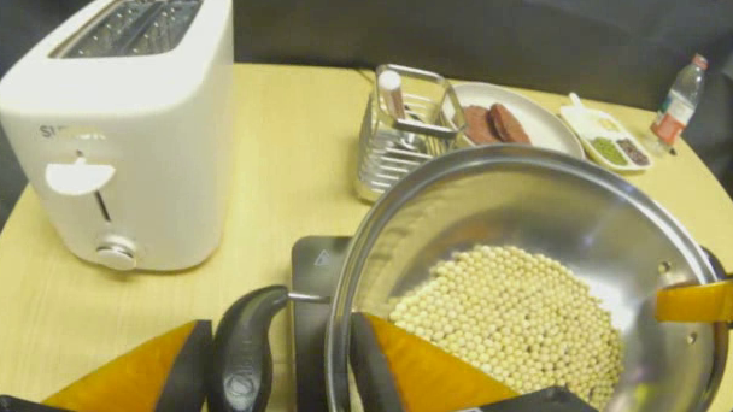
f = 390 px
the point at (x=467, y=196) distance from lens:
24.7 centimeters
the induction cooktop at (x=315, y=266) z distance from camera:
25.2 centimeters
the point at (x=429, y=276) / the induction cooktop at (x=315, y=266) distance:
7.5 centimeters
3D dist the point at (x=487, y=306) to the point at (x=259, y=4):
51.6 centimeters
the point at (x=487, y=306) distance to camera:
23.4 centimeters
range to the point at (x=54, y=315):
21.6 centimeters
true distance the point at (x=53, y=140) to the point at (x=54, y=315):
17.5 centimeters
